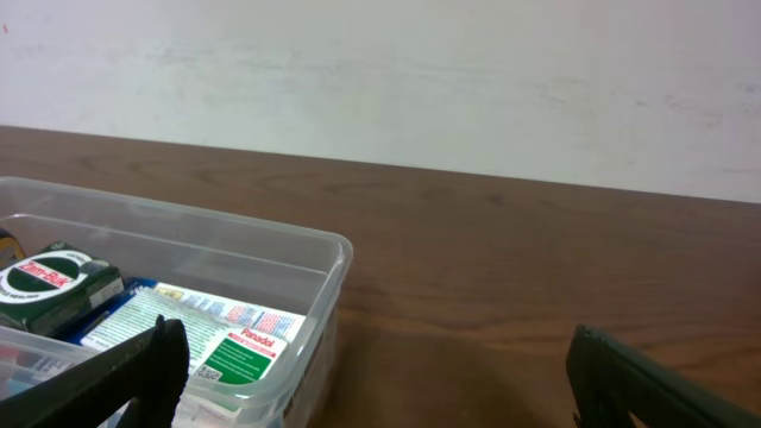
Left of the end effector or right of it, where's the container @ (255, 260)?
Left
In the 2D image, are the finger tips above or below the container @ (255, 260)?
Below
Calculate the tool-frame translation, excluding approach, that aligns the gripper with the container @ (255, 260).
92 mm to the left and 82 mm down
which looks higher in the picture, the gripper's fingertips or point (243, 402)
The gripper's fingertips
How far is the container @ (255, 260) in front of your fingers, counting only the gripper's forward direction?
175 mm
